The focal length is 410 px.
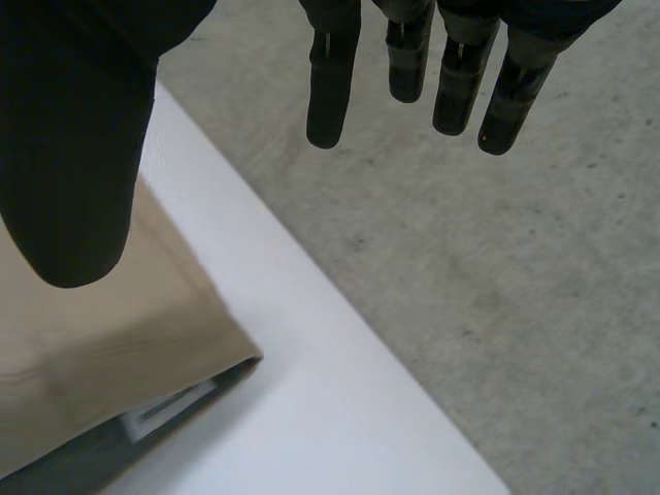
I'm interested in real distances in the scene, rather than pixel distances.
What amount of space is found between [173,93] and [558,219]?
0.62 m

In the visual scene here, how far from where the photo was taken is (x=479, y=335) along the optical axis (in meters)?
0.57

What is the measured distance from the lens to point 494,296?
0.56 meters

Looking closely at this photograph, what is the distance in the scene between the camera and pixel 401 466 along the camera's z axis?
40.9cm

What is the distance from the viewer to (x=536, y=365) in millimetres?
554

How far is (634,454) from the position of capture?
0.53 m

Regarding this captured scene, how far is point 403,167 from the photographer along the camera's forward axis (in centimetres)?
58.2

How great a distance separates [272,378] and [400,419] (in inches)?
7.70

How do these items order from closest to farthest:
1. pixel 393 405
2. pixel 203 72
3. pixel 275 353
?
pixel 275 353
pixel 393 405
pixel 203 72

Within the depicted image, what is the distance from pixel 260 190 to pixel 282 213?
5.3cm

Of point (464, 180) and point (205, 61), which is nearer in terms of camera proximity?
point (464, 180)

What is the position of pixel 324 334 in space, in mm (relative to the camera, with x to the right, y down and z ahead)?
(-2, 109, 489)

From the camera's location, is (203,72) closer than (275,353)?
No

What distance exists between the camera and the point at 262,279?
47.6 centimetres

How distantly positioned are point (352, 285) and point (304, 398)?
0.27m

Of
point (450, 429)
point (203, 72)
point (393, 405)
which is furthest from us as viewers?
point (203, 72)

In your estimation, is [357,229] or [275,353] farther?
[357,229]

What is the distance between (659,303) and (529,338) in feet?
0.52

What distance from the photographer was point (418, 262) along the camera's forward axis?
0.59m

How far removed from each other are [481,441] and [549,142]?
42.9cm

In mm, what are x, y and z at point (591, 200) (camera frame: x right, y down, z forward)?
(338, -56, 514)

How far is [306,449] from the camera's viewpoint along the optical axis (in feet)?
1.11

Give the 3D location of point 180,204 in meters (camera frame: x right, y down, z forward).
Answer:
(-0.164, -0.044, 0.457)
